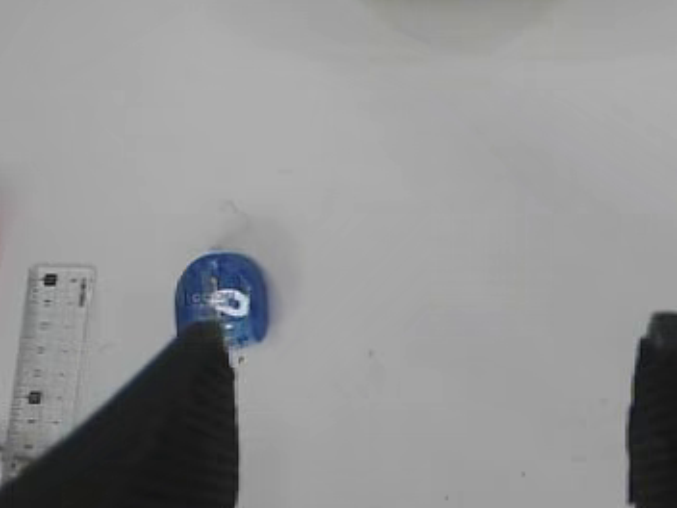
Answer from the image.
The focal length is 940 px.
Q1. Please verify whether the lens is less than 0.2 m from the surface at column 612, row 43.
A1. No

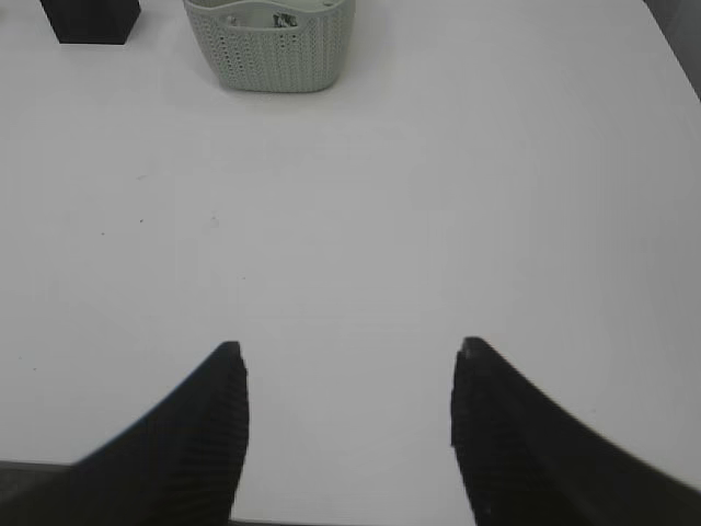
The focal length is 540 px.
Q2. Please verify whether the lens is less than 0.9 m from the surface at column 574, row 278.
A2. Yes

